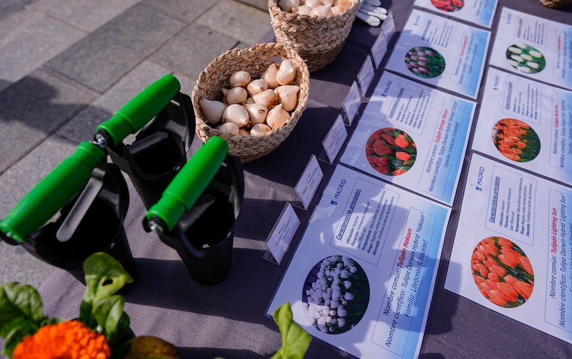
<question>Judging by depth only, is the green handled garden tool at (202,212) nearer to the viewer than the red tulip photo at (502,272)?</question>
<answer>Yes</answer>
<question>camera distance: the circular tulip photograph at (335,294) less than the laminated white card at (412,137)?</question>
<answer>Yes</answer>
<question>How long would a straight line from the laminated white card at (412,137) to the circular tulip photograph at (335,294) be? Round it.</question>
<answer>37 cm</answer>
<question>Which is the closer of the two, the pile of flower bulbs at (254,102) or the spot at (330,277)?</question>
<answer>The spot at (330,277)</answer>
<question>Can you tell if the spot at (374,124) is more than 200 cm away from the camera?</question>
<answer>No</answer>
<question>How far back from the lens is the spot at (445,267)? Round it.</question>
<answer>75 cm</answer>
